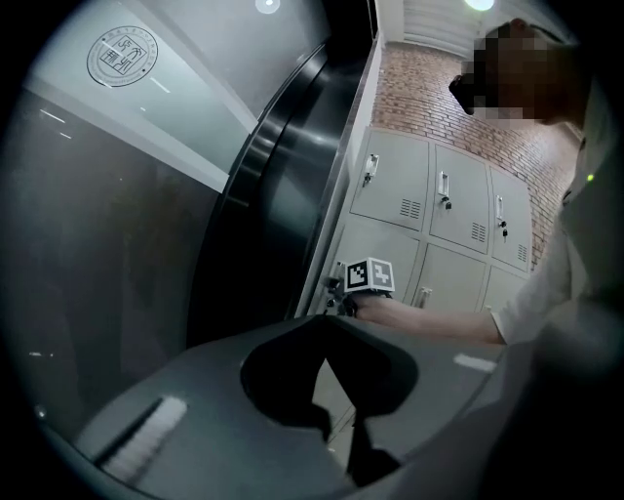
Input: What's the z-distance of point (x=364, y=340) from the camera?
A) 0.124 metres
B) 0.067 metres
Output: B
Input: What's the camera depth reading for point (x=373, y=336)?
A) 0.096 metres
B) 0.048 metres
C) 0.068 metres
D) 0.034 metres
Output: C
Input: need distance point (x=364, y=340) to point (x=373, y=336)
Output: 0.006 metres
